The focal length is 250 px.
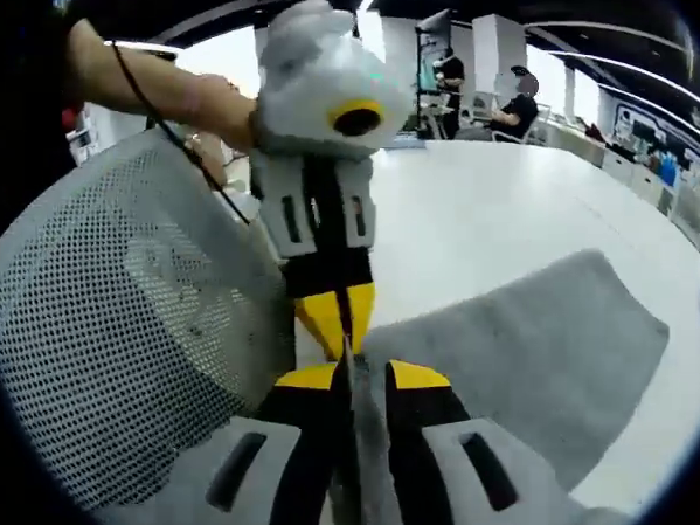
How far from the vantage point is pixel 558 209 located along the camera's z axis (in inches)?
12.56

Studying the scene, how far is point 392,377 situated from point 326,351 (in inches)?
2.10

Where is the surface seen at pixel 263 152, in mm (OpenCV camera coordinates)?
(-49, -61, 123)

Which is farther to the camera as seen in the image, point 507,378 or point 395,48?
point 395,48

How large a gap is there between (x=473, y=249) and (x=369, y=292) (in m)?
0.169

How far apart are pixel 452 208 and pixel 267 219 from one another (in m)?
0.291

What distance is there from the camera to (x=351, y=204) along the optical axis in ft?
0.506

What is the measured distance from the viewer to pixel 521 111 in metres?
1.402

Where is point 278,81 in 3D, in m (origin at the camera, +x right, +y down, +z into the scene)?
(-0.033, -0.081, 0.086)

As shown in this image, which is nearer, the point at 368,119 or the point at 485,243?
the point at 368,119

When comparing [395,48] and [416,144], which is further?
[395,48]

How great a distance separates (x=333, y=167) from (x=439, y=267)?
0.505 feet

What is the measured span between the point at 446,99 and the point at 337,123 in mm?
2511

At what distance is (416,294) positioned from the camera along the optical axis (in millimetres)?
218

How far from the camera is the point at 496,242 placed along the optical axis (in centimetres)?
26.4

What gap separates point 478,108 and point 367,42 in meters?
2.324

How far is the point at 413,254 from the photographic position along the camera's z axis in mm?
263

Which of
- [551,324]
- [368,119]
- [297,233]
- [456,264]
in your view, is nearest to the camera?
[368,119]

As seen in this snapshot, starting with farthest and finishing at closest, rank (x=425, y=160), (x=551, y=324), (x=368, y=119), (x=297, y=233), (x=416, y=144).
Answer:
(x=416, y=144)
(x=425, y=160)
(x=551, y=324)
(x=297, y=233)
(x=368, y=119)

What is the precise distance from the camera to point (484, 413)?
124 mm

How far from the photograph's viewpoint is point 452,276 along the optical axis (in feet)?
0.756

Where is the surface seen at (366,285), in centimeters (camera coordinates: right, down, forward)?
(1.0, 1.5, 15.4)

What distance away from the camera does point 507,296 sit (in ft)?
0.636
